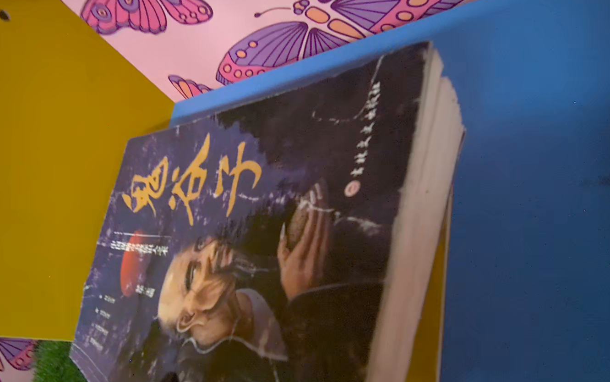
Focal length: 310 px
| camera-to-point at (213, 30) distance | 15.1 in. |
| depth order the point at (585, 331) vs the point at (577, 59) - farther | The point at (577, 59). |
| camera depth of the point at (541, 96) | 6.1 in. |
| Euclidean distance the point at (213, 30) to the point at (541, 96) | 13.7 in. |
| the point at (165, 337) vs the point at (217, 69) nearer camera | The point at (165, 337). |
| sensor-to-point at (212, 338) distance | 3.8 in. |
